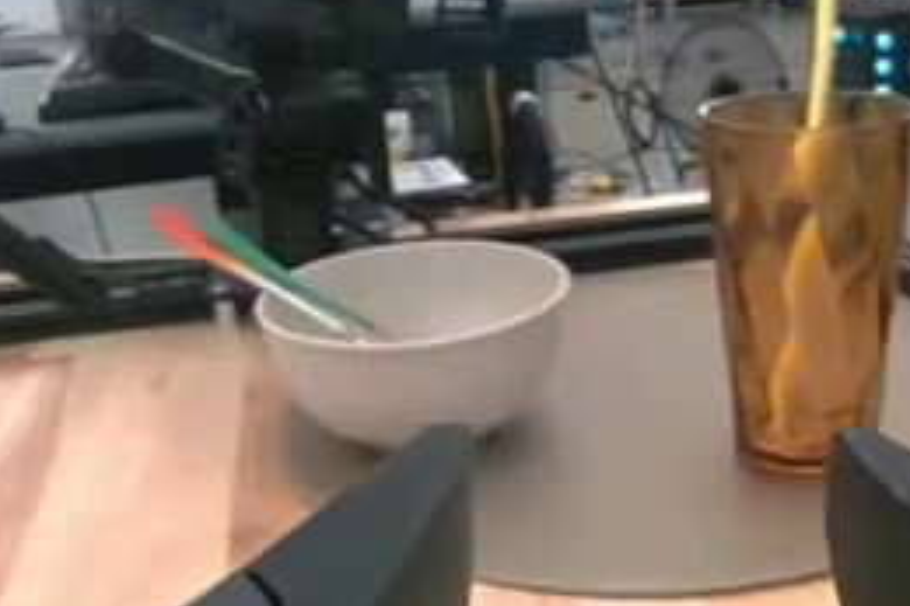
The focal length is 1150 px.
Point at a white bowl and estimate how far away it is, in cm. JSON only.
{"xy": [460, 295], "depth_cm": 61.2}
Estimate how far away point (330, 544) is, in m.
0.079
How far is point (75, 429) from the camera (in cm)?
59.2
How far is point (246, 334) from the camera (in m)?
0.707
